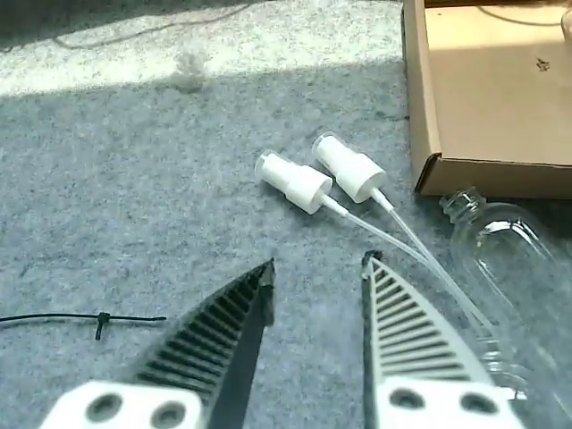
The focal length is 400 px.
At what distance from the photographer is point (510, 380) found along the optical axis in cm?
18.7

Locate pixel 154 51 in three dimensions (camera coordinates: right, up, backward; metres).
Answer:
(-0.095, 0.118, -0.294)

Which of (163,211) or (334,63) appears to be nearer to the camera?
(163,211)

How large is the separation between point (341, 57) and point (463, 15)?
0.282 feet

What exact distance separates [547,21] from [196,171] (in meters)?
0.248

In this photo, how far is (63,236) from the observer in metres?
0.244

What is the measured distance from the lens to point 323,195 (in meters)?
0.221

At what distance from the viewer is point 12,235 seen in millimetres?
248

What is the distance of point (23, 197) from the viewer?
0.258 metres

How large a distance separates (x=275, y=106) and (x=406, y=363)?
20.6 centimetres

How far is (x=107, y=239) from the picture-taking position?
0.240 m

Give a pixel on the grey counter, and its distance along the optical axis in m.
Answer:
(134, 206), 0.246 m

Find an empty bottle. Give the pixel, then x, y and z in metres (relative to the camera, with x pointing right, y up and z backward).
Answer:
(509, 250), at (0.117, -0.019, -0.212)

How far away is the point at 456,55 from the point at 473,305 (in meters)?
0.158

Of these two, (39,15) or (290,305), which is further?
(39,15)

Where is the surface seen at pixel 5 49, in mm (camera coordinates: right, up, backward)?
(-218, 128, -313)

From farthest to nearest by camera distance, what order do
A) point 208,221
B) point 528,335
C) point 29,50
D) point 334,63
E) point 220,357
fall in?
point 29,50 → point 334,63 → point 208,221 → point 528,335 → point 220,357

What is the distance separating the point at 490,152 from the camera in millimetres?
232

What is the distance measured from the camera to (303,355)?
203mm
